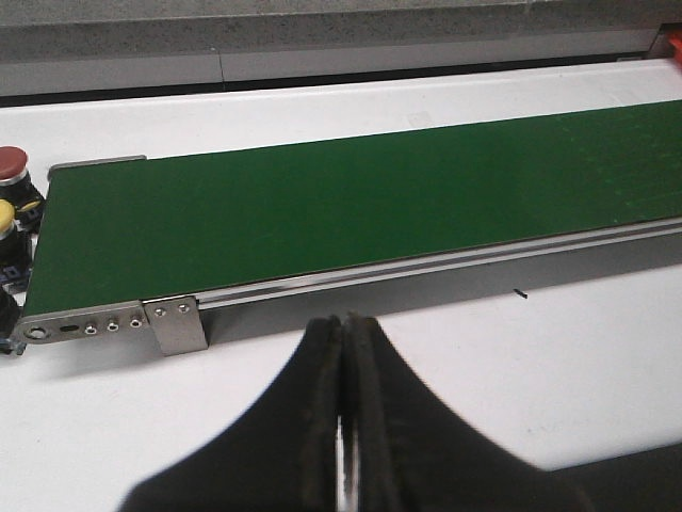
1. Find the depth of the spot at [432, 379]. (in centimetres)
About 39.6 centimetres from the camera.
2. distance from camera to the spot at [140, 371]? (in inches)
I'd say 15.4 inches.
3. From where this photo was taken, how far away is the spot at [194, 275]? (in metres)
Around 0.369 metres.
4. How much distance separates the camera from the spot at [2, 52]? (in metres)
I'd say 0.558 metres.
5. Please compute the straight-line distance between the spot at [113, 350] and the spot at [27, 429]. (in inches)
Best guess: 2.9 inches.
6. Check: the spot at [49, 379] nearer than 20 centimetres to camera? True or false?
false
